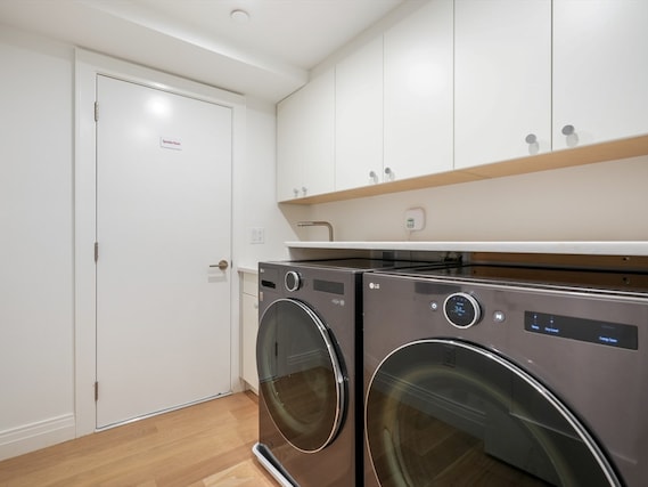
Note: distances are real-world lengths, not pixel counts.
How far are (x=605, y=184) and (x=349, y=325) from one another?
1092 millimetres

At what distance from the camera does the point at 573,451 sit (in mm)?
640

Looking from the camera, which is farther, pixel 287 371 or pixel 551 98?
pixel 287 371

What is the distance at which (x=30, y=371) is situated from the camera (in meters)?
1.59

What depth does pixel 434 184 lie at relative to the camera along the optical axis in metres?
1.72

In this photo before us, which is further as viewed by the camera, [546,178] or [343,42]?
[343,42]

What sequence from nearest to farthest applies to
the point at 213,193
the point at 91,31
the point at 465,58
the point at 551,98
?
1. the point at 551,98
2. the point at 465,58
3. the point at 91,31
4. the point at 213,193

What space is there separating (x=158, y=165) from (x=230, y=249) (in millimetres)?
675

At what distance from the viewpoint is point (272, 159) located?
2.44 metres

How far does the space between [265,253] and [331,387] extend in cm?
140

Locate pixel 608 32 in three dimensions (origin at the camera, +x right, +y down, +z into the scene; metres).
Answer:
(0.82, -0.61, 1.00)

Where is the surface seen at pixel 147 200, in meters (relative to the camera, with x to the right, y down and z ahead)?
(-1.04, -0.25, 1.90)

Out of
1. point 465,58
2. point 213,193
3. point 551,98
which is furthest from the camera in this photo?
point 213,193

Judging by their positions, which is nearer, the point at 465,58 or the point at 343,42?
the point at 465,58

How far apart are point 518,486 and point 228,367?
1855mm

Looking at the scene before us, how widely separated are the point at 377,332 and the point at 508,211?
0.94 metres

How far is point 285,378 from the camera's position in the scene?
1.37 m

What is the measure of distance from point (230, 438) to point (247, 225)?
4.23 feet

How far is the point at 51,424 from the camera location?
163 centimetres

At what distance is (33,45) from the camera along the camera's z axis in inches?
62.6

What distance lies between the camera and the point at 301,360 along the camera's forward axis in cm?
128

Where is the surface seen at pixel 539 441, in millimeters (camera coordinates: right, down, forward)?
(427, 395, 679)

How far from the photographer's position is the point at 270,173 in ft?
7.99
